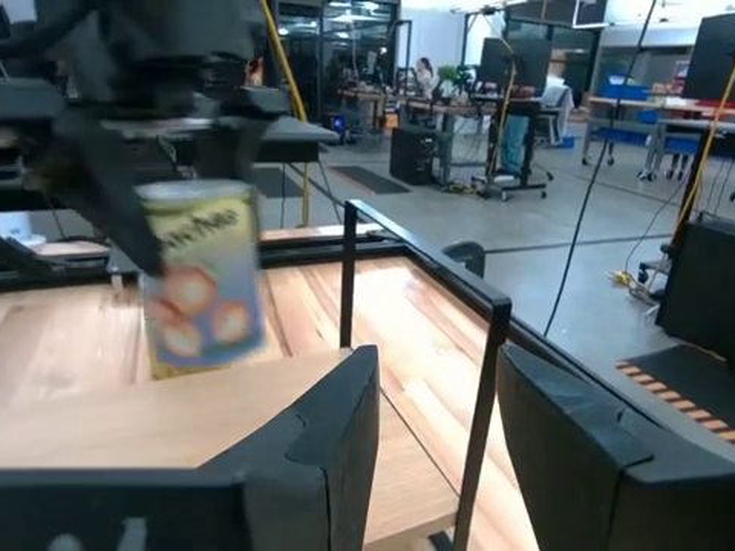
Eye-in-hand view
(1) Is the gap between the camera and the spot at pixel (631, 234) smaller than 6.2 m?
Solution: Yep
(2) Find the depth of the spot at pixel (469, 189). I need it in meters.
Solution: Roughly 4.431 m
